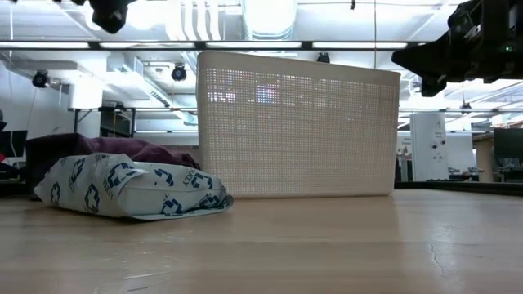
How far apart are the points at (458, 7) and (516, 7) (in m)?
0.07
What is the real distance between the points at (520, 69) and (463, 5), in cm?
11.6
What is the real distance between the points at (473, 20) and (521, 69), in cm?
9.0
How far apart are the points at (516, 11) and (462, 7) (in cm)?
7.0
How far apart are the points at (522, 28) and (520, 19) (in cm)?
1.5
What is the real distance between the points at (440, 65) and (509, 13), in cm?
14.2
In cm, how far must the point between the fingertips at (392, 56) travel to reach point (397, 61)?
1.1
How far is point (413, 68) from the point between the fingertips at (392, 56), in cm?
3.5
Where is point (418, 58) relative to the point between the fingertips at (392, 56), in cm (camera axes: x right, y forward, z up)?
2.7, -2.2, -1.0
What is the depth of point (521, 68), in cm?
35.4
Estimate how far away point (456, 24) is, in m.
0.41
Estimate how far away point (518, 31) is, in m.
0.38
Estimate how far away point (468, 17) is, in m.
0.38
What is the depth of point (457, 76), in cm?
39.7
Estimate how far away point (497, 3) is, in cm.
30.1
